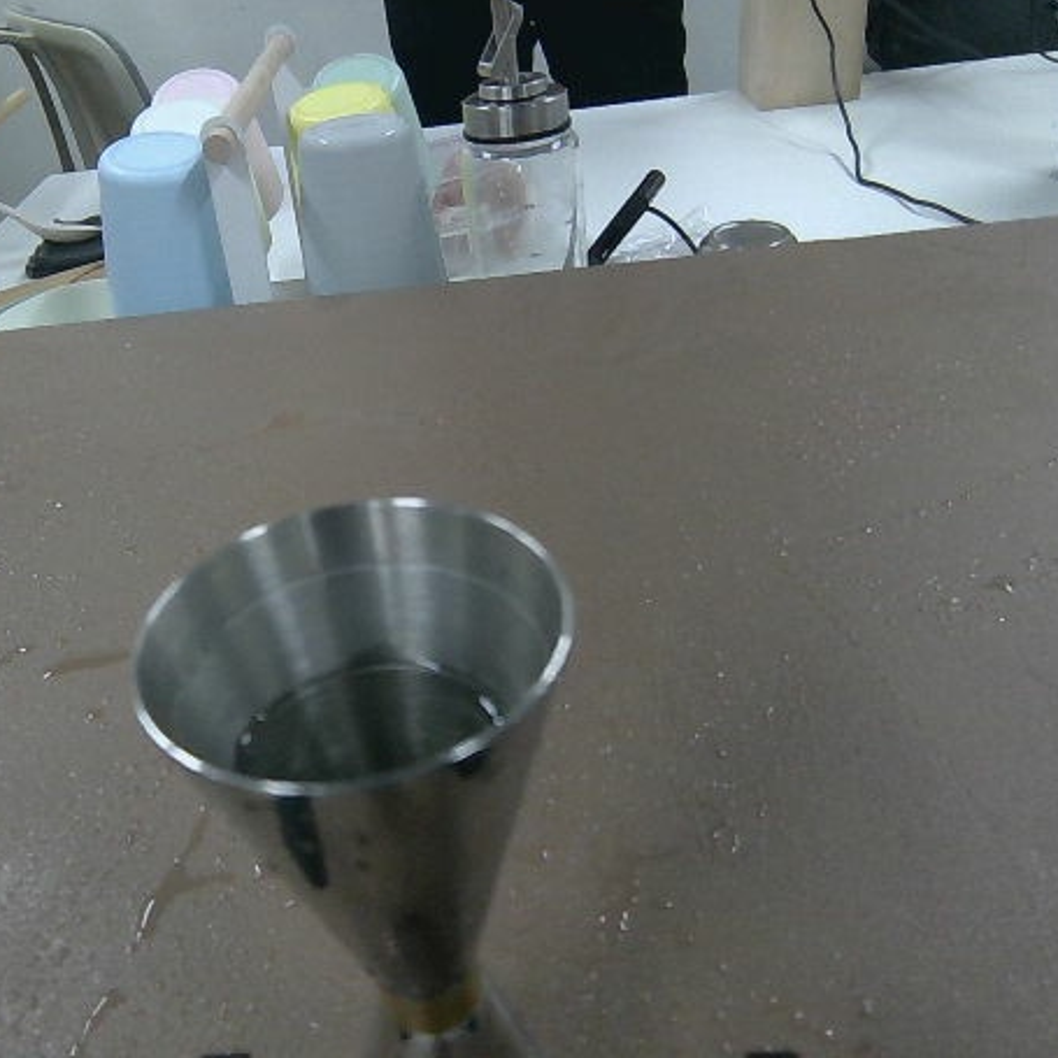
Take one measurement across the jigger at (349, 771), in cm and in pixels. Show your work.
True span ≈ 3.6 cm
Edges: (168, 755), (520, 787)
Span in pixels = sqrt((520 - 168)^2 + (787 - 755)^2) = 353 px
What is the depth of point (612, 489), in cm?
33.7
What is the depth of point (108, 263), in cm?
55.1
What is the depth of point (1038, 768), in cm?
22.9
